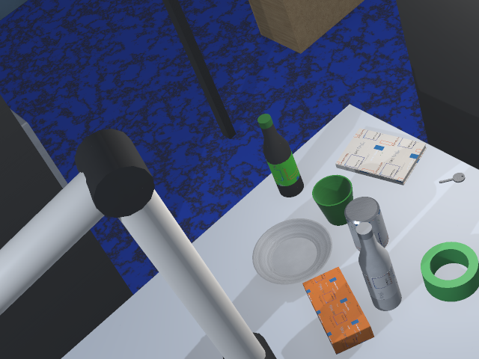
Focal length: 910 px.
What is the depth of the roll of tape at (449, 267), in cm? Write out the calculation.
Actual span ≈ 12.2 cm
Endpoints: (449, 241), (449, 301)
Span in pixels = 301 − 241 = 60 px
Depth = focal length × actual span ÷ span in pixels = 910 × 12.2 ÷ 60 = 185.0 cm
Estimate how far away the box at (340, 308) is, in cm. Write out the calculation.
Actual span ≈ 8.2 cm
Endpoints: (319, 319), (356, 301)
Span in pixels = √((356 − 319)² + (319 − 301)²) = 41 px
Depth = focal length × actual span ÷ span in pixels = 910 × 8.2 ÷ 41 = 182.0 cm
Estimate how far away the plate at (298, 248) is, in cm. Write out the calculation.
Actual span ≈ 17.9 cm
Endpoints: (253, 264), (331, 238)
Span in pixels = √((331 − 253)² + (264 − 238)²) = 82 px
Depth = focal length × actual span ÷ span in pixels = 910 × 17.9 ÷ 82 = 198.6 cm
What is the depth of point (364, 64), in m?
3.542
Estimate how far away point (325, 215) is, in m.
2.003
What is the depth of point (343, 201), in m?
1.949
